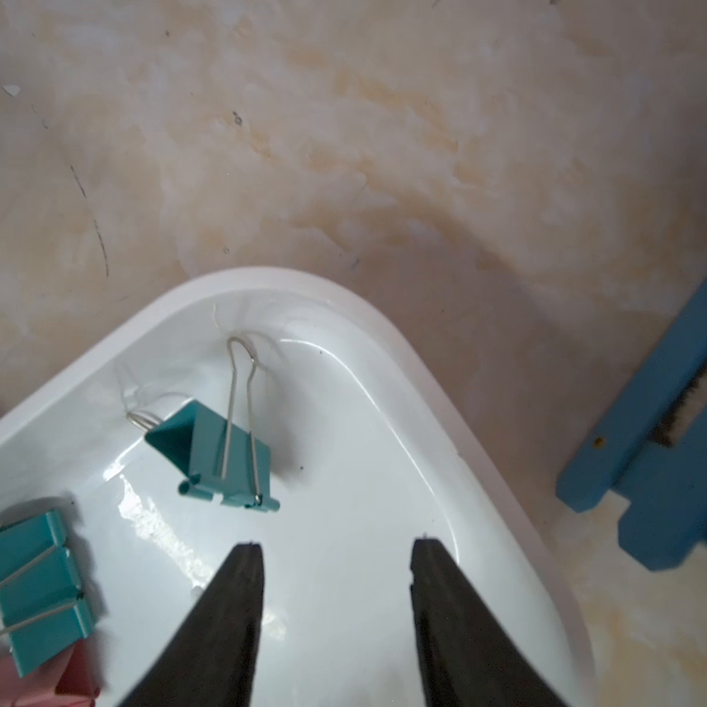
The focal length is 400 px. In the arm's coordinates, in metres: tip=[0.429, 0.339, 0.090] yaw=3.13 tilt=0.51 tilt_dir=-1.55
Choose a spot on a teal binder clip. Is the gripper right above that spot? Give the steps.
Teal binder clip: at (212, 450)
Spot straight below the gripper: (336, 487)
Offset right in the image ≈ -0.038 m
Offset up in the image ≈ 0.022 m
Image right, in the arm's axes = (cos(yaw), sin(yaw)) = (cos(3.13), sin(3.13)) = (-1.000, 0.012)
Image up, in the arm's axes = (-sin(yaw), cos(yaw)) = (-0.012, -1.000)
Move = offset right × image right + offset up × image up = -0.038 × (-1.000, 0.012) + 0.022 × (-0.012, -1.000) = (0.038, -0.022) m
Goal = tip + move = (0.429, 0.339) + (0.038, -0.022) = (0.467, 0.317) m
Length of the move = √(0.038² + (-0.022)²) = 0.044 m
Lined up (within 0.02 m)? 0.044 ≥ 0.02, so no
